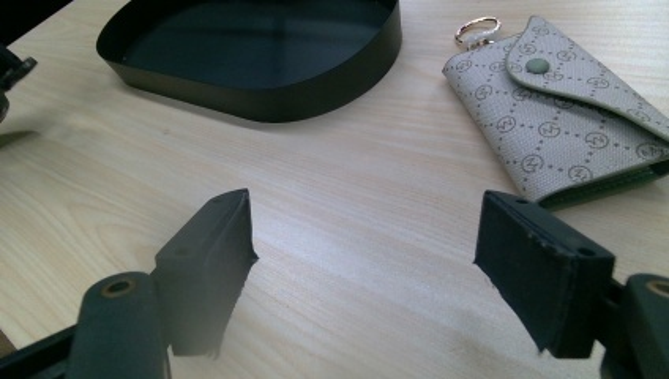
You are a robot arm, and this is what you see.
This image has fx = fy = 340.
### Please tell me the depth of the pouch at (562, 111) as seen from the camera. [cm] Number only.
15.4

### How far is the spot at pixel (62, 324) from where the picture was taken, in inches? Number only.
7.1

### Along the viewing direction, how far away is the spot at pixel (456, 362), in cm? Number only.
13.0

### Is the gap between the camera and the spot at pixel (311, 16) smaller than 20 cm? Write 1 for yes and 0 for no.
0

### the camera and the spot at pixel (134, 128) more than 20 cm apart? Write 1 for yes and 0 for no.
1

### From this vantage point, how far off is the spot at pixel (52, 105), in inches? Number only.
12.9

